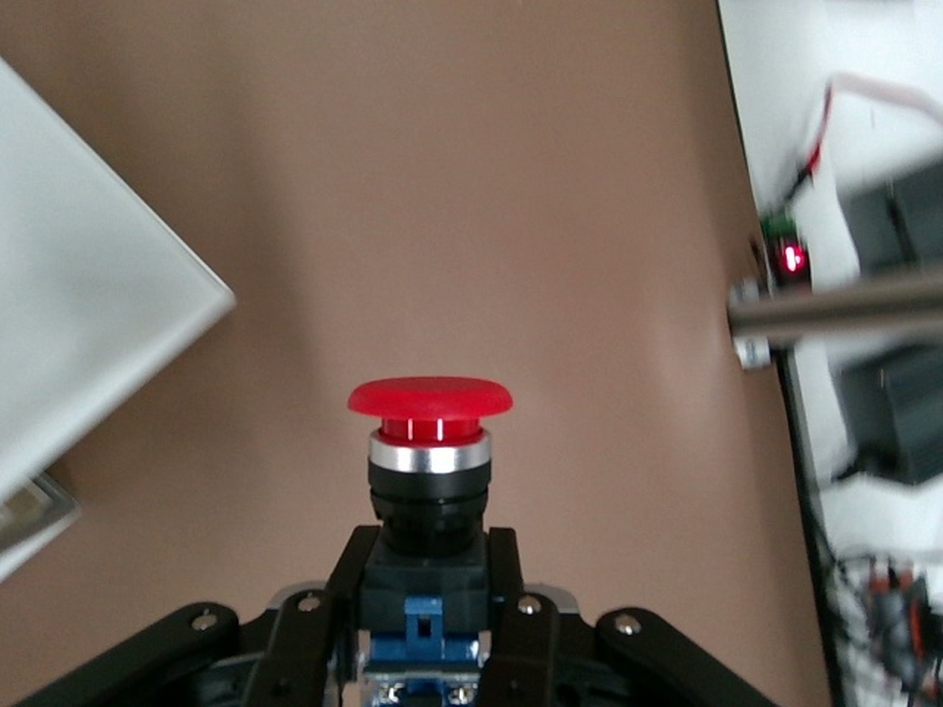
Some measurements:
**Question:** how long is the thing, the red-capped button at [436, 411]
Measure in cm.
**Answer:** 3.4 cm end to end.

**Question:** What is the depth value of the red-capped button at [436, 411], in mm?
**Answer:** Somewhere near 124 mm.

